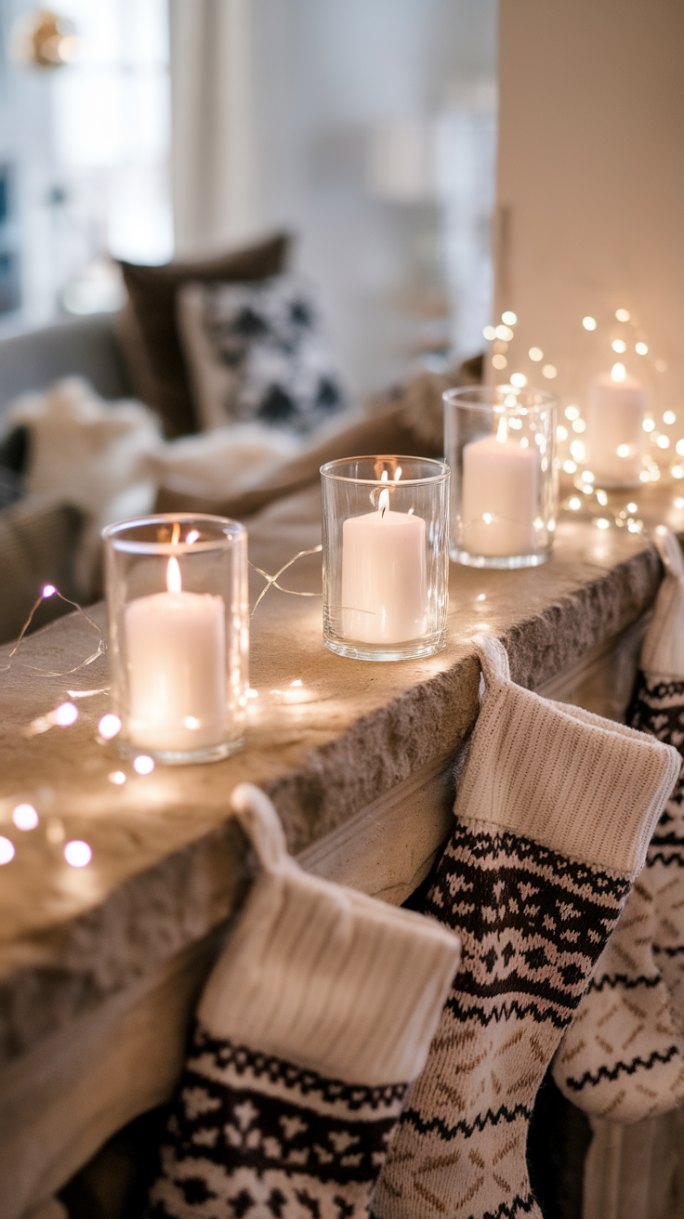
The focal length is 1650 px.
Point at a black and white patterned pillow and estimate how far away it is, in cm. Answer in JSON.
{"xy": [260, 354], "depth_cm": 350.3}
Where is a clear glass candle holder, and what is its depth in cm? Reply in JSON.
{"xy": [178, 634], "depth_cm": 96.5}
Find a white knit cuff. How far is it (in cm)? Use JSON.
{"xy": [327, 969], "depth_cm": 93.0}
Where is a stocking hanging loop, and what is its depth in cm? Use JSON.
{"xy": [261, 827], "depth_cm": 91.5}
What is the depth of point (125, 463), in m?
3.044
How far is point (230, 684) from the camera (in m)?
0.992
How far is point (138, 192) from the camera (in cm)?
492.3
